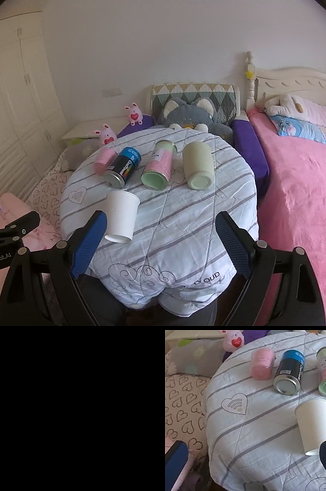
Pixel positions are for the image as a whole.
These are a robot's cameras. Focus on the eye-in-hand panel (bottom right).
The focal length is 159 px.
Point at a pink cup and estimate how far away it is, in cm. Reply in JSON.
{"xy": [263, 363], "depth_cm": 39.0}
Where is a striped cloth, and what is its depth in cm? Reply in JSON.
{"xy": [256, 432], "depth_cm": 31.9}
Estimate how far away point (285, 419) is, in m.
0.330
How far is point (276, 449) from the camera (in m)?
0.288
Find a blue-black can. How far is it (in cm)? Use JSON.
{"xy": [290, 376], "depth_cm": 33.8}
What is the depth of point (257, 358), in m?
0.404
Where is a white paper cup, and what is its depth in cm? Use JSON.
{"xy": [314, 427], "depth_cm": 25.2}
